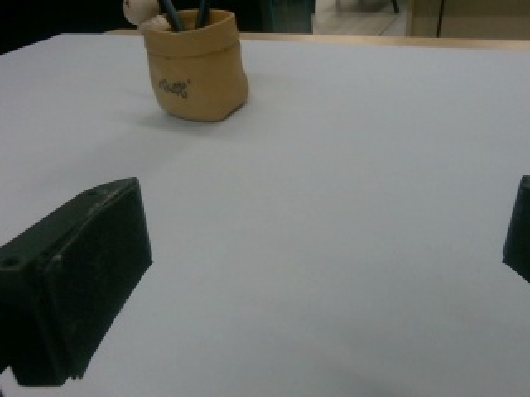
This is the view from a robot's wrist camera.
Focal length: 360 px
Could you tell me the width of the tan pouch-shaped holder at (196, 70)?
8 cm.

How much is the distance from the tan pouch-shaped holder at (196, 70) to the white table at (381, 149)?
16 cm.

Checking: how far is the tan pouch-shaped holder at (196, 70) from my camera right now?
29 cm.

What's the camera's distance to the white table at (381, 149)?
26 cm.

